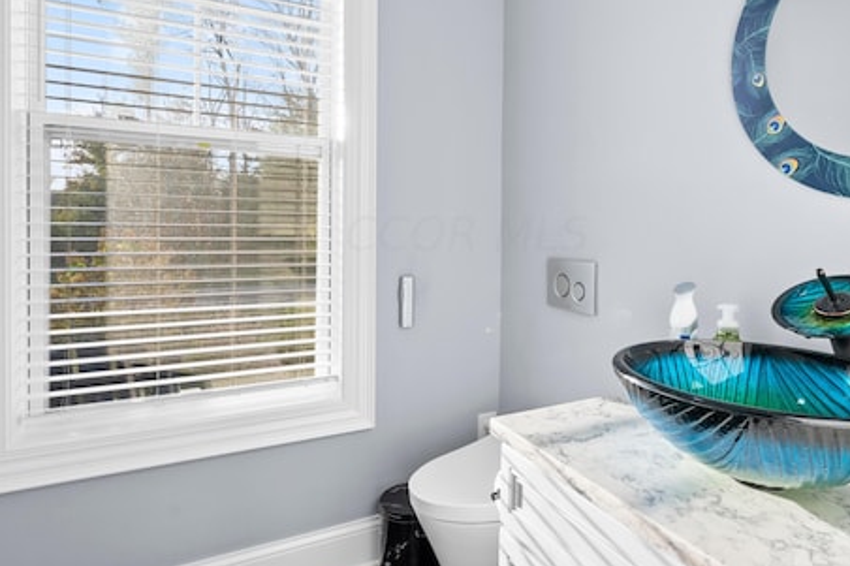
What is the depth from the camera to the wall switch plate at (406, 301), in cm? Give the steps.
Edge pixels: (406, 274), (406, 329)
Physical size across the line of sight ≈ 18.5 cm
Size in pixels = 329 - 274 = 55 px
Focal length ≈ 560 px
Depth = focal length × physical size / size in pixels = 560 × 18.5 / 55 = 188.4 cm
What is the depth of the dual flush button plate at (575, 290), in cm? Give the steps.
Edge pixels: (572, 257), (572, 312)
Physical size across the line of sight ≈ 16.5 cm
Size in pixels = 312 - 257 = 55 px
Depth = focal length × physical size / size in pixels = 560 × 16.5 / 55 = 168.0 cm
